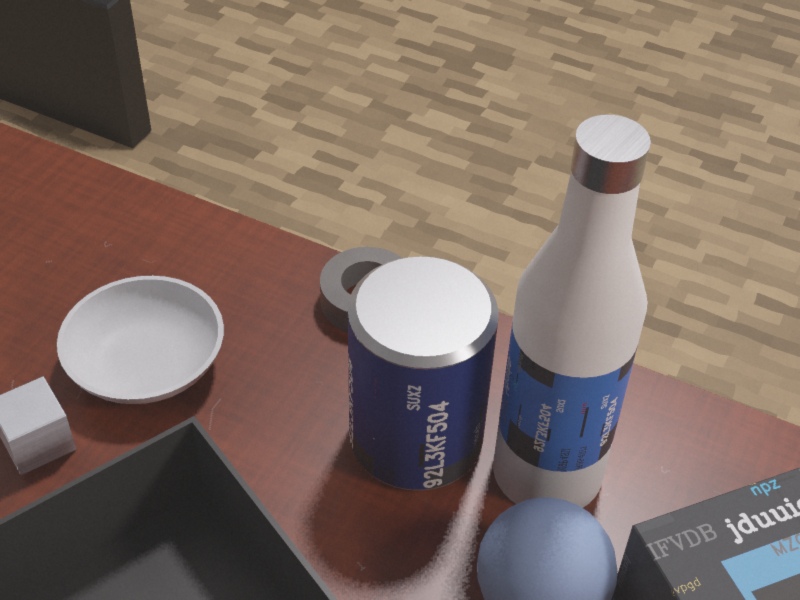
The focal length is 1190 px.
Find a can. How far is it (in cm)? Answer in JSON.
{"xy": [419, 371], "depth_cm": 56.0}
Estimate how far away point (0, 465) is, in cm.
64.2
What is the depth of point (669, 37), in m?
2.113
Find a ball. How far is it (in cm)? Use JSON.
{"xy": [546, 554], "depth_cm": 53.9}
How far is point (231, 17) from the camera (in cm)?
212.3
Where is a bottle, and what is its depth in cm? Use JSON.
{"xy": [576, 326], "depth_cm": 52.4}
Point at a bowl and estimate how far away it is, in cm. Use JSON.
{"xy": [140, 339], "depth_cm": 70.0}
